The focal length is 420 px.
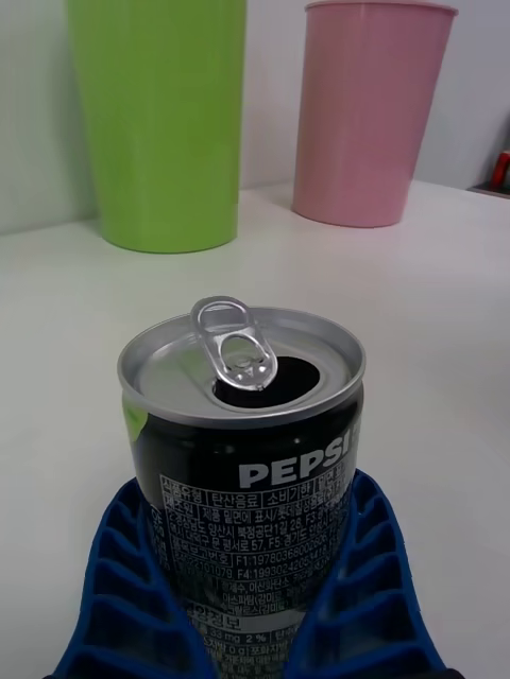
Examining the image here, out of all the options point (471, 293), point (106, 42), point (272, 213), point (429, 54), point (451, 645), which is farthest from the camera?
point (272, 213)

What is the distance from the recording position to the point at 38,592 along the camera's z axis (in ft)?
0.475

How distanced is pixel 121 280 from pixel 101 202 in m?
0.109

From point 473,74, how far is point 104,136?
102.6cm

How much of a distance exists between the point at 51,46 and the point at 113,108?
0.429 ft

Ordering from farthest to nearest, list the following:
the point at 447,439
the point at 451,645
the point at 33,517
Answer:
the point at 447,439, the point at 33,517, the point at 451,645

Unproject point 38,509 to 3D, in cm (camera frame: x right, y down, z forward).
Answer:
(-8.9, 7.0, 17.2)

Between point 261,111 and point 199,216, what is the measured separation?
0.304 meters

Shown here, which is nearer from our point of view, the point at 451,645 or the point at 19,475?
the point at 451,645

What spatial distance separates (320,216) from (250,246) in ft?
0.428

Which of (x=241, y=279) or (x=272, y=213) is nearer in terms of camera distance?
(x=241, y=279)

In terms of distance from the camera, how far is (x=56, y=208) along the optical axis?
467 millimetres

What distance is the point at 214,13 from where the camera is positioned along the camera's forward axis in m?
0.323

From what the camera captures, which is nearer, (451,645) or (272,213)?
(451,645)

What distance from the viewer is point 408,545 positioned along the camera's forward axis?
165 millimetres

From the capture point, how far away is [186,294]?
342 mm

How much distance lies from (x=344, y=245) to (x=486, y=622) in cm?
37.6

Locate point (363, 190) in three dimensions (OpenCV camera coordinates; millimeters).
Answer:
(130, -178, 490)

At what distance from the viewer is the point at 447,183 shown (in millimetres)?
1160

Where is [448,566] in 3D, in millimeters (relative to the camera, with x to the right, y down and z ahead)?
(75, 86, 159)

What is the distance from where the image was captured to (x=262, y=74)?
0.581m

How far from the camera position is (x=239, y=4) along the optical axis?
0.339m

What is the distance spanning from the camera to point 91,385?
240 millimetres
